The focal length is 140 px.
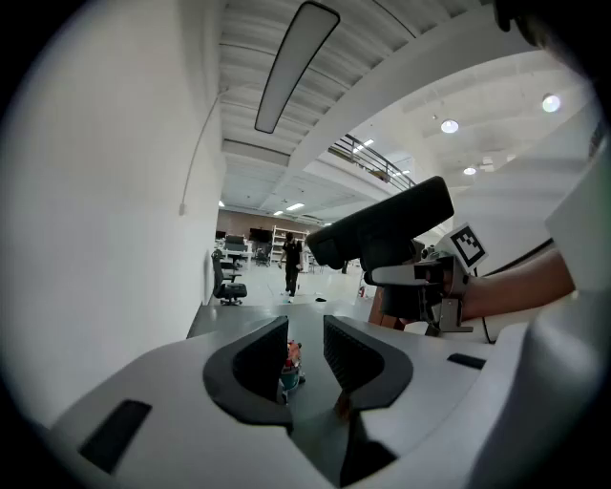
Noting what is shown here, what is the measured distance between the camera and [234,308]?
200.5cm

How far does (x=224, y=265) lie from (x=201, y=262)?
3.416ft

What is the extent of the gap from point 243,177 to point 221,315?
3100 millimetres

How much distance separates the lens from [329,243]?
0.241 meters

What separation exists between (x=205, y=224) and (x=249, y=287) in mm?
2289

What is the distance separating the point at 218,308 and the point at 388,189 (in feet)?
13.734

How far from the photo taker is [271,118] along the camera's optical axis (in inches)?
39.67

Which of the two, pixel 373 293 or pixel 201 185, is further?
pixel 373 293

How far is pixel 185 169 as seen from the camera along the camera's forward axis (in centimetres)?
87.5

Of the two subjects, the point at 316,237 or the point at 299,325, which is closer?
the point at 316,237

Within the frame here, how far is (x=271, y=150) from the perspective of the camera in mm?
2098

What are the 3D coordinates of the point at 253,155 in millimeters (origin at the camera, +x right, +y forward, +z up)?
(-812, 2006, 1433)

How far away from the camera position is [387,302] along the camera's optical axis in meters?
0.186

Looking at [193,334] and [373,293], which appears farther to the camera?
[373,293]

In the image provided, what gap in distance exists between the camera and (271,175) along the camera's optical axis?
3.032 m

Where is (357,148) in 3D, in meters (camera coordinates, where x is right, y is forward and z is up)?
(1.309, 3.042, 2.383)

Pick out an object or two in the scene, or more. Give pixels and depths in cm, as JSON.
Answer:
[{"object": "nozzle", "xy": [382, 230], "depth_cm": 19.2}]

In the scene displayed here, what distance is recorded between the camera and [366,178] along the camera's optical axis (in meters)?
2.714
